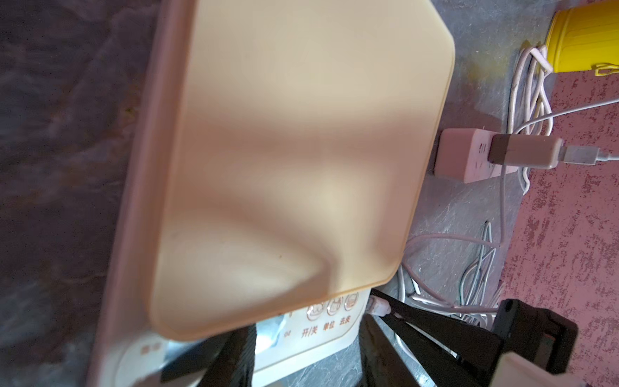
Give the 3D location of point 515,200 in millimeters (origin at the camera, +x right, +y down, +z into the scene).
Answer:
(480, 14, 560)

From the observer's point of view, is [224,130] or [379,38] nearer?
[224,130]

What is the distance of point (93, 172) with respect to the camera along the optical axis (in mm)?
69

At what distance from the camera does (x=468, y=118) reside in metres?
0.255

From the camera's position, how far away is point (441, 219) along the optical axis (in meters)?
0.269

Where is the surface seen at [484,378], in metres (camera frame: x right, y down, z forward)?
(0.101, 0.100, 0.138)

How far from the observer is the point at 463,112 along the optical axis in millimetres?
242

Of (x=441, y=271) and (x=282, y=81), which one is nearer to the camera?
(x=282, y=81)

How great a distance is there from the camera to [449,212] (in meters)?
0.281

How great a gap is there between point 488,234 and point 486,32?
1.120 ft

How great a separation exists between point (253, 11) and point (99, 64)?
4.5 cm

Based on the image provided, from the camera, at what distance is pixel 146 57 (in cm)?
7.1

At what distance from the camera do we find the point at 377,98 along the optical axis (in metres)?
0.094

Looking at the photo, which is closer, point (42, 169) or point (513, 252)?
point (42, 169)

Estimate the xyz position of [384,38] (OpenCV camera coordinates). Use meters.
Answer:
(0.028, -0.054, 0.089)

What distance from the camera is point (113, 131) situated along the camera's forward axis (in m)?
0.070

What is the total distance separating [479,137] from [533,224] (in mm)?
688

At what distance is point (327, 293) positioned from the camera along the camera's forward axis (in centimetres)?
10.4

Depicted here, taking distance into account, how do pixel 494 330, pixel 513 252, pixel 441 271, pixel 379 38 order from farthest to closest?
pixel 513 252, pixel 441 271, pixel 494 330, pixel 379 38

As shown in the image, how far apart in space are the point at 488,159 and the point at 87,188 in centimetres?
29.3

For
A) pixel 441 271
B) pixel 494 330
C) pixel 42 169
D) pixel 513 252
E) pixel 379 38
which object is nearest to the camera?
pixel 42 169

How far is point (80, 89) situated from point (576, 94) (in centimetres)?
90.7

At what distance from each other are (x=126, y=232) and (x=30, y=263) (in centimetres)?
2.3
